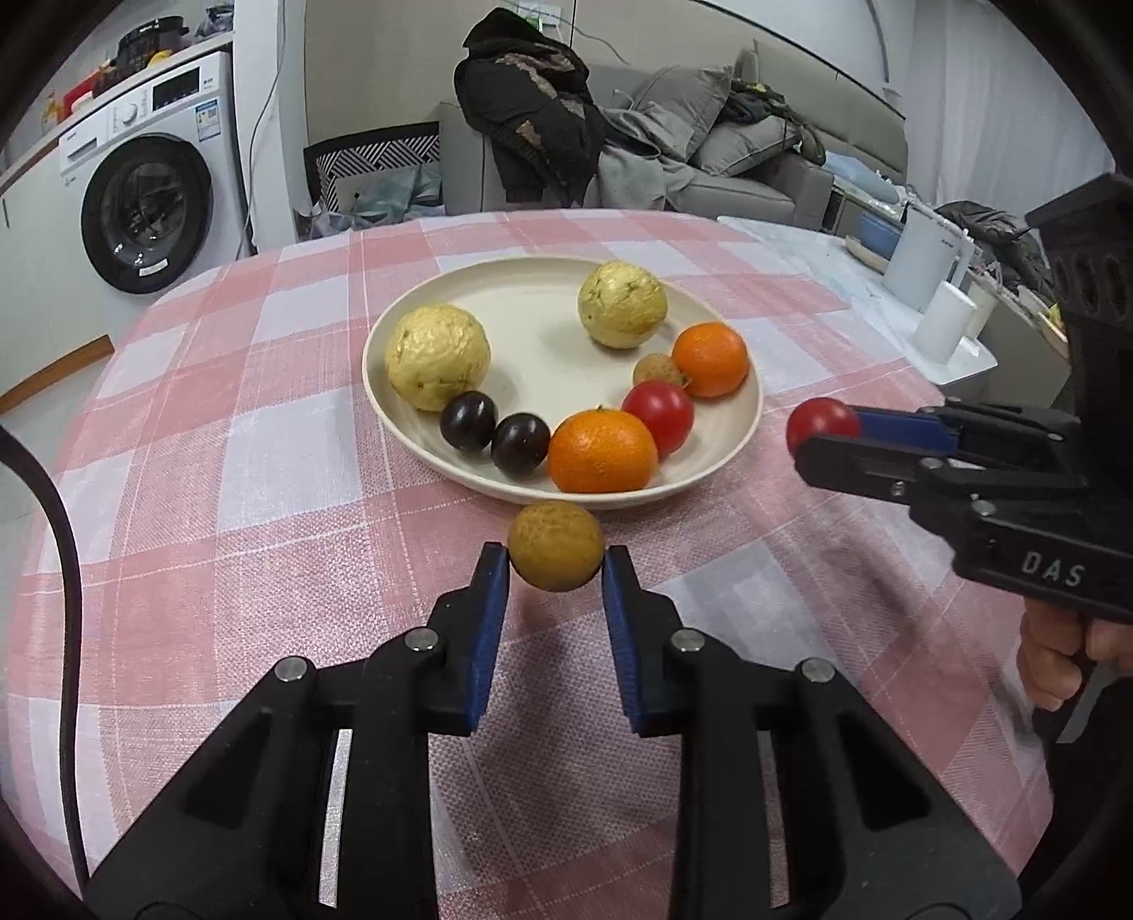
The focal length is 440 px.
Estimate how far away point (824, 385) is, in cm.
25.4
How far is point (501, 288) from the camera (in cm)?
27.1
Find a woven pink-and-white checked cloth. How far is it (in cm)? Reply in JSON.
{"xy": [249, 519], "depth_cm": 15.2}
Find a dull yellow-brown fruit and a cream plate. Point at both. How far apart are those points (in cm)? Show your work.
Dull yellow-brown fruit: pixel (556, 544), depth ≈ 11.6 cm
Cream plate: pixel (552, 371), depth ≈ 22.6 cm
Gap across the image ≈ 6.5 cm
Depth gap = 22.6 − 11.6 = 11.0 cm
Straight-line distance = √(gap across the image² + depth gap²) = √(6.5² + 11.0²) = 12.8 cm
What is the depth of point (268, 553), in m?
0.143
